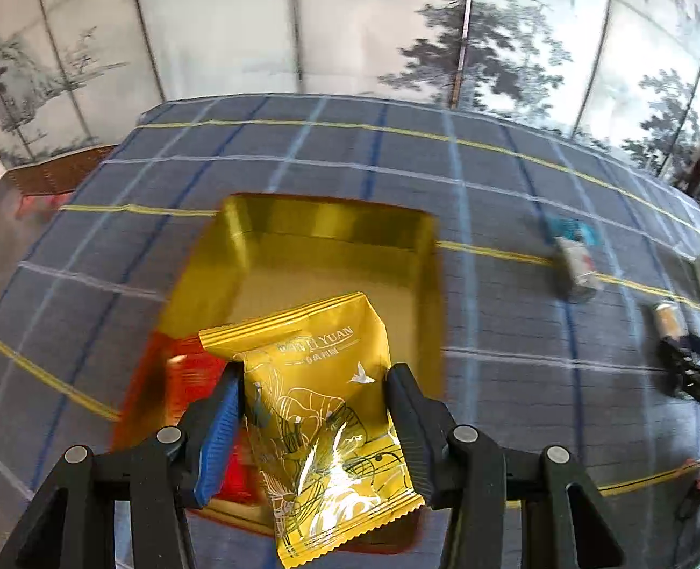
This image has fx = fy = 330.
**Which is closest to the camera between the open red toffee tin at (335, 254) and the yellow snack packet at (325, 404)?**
The yellow snack packet.

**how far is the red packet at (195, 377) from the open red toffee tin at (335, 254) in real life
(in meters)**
0.158 meters.

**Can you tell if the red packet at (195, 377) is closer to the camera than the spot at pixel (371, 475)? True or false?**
False.

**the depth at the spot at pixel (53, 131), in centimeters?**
94.8 centimeters.

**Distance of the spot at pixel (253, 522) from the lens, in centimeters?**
15.7 centimeters.

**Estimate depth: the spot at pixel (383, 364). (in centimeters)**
11.5 centimeters.

